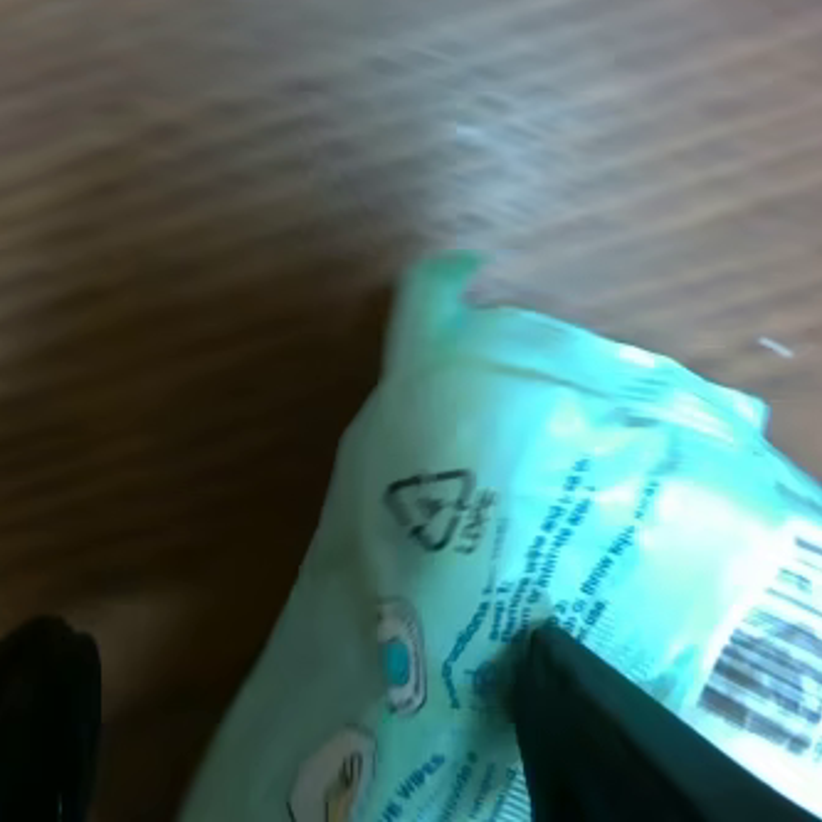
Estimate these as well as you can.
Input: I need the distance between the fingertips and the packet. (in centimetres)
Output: The Euclidean distance from the gripper fingertips to the packet is 3.7 cm.
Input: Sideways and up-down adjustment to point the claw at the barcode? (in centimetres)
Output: Relative to where the gripper currently aims, the barcode lies 5.3 cm to the right and 0.5 cm up.
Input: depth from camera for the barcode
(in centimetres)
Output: The camera sees the barcode at a depth of 8.8 cm.
